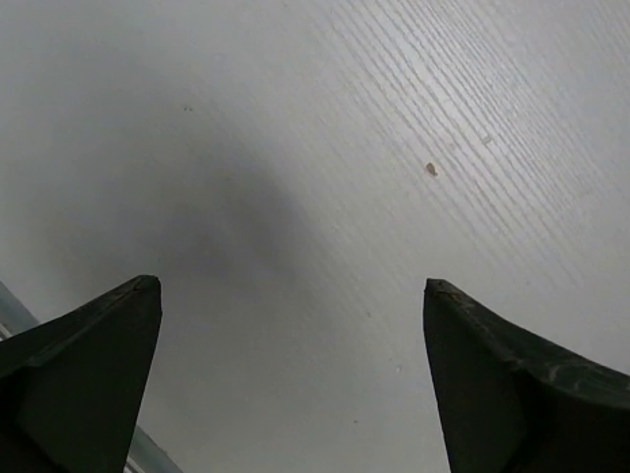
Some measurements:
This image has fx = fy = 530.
Operator: So how far away from us is point column 183, row 366 in this picture?
Robot: 28.1 cm
Operator: Need depth of point column 58, row 39 from the camera.
Robot: 24.4 cm
Operator: Could you estimate how far point column 137, row 56 is from the camera?
Robot: 24.6 cm
Operator: So how far away from us is point column 571, row 330 in this picture?
Robot: 27.7 cm
Operator: Between point column 472, row 367 and point column 56, row 30, which is further from where the shot was taken?
Robot: Point column 56, row 30
Operator: Depth estimate for point column 335, row 277, please.
Robot: 27.0 cm
